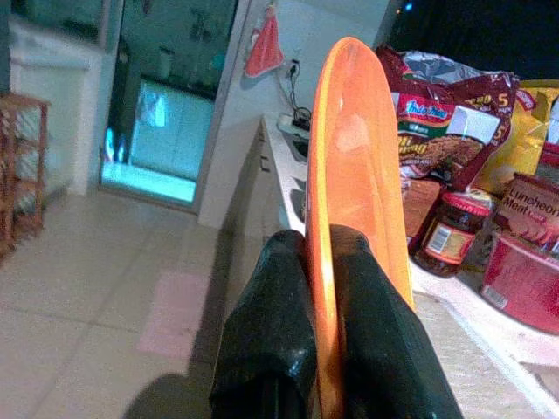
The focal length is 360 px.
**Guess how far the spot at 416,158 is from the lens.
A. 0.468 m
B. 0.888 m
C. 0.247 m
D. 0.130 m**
A

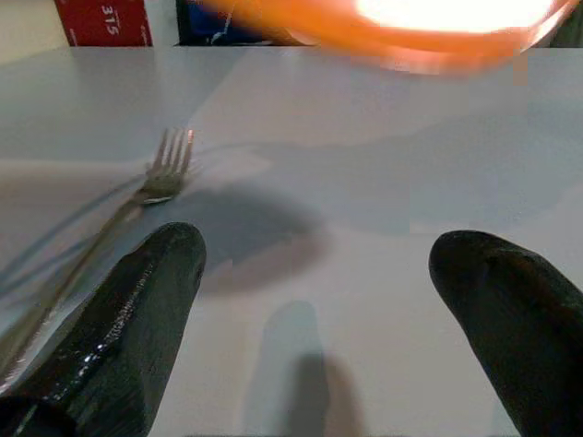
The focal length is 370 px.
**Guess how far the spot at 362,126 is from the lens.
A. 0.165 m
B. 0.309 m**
B

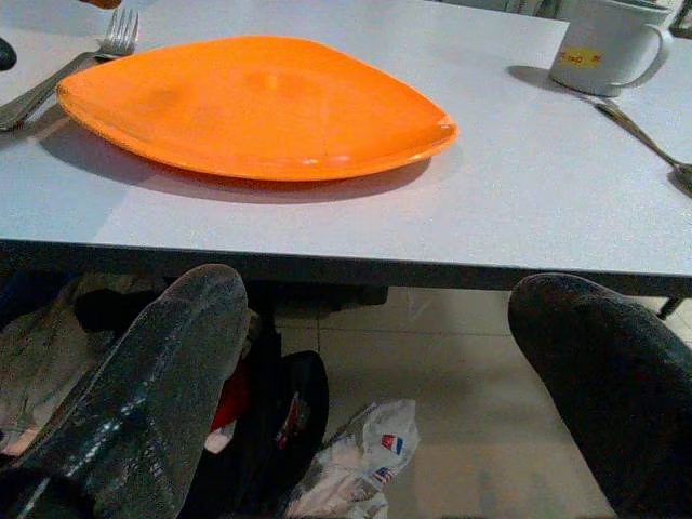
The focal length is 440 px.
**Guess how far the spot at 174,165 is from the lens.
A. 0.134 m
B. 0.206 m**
B

